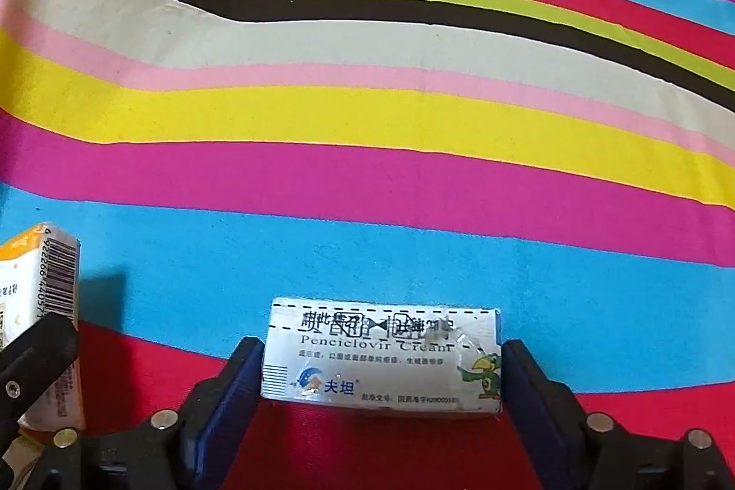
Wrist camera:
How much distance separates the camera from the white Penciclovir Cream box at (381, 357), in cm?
10.8 cm.
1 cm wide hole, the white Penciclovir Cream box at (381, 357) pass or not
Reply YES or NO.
NO.
